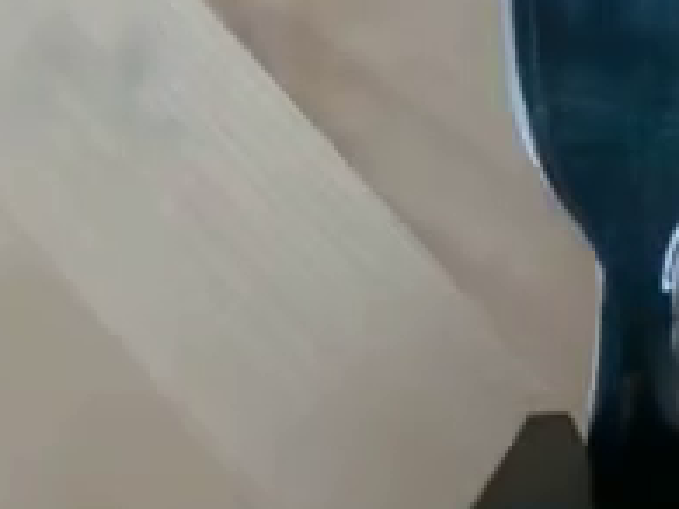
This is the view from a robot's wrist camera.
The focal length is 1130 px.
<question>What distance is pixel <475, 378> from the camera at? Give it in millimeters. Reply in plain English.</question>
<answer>Pixel <475, 378> appears at a camera distance of 168 mm.</answer>
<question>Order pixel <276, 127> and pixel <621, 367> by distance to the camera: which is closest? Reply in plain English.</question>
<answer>Between pixel <276, 127> and pixel <621, 367>, the one more in the foreground is pixel <621, 367>.</answer>
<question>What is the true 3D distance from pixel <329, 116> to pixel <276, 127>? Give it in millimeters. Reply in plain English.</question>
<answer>From pixel <329, 116> to pixel <276, 127> it is 8 mm.</answer>
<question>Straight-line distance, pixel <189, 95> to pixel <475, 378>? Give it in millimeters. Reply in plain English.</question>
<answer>The real-world distance between pixel <189, 95> and pixel <475, 378> is approximately 62 mm.</answer>
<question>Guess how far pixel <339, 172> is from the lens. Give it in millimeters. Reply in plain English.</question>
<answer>Looking through the camera, pixel <339, 172> is about 175 mm away.</answer>
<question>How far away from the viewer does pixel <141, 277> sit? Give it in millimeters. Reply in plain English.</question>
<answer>Measured from the camera, pixel <141, 277> is 184 mm away.</answer>
